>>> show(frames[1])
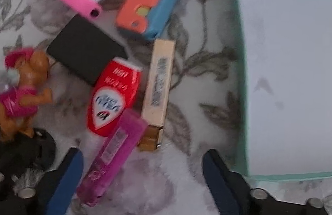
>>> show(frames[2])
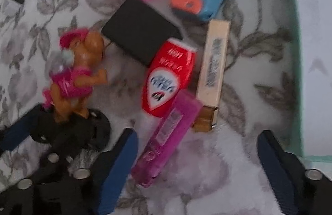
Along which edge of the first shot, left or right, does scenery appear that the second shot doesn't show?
Right

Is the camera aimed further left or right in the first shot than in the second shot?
Right

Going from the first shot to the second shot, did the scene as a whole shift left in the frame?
No

